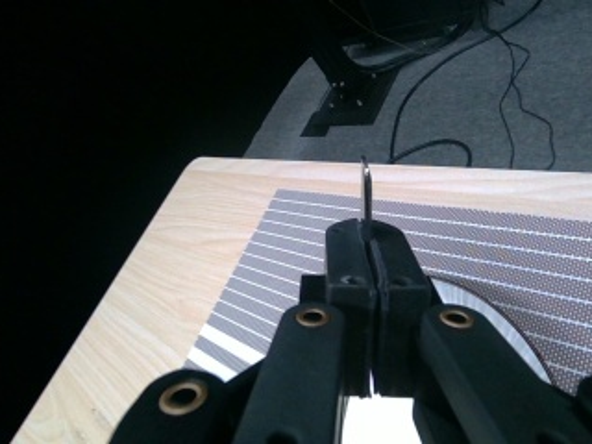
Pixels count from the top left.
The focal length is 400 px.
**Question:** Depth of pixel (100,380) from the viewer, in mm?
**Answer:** 431mm

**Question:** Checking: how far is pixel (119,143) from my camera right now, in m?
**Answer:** 0.955m

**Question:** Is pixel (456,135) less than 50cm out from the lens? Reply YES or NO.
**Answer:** NO

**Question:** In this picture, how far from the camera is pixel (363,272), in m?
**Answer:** 0.084m

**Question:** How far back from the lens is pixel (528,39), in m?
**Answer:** 1.128m

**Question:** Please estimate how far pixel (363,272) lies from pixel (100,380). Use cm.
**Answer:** 43.8cm

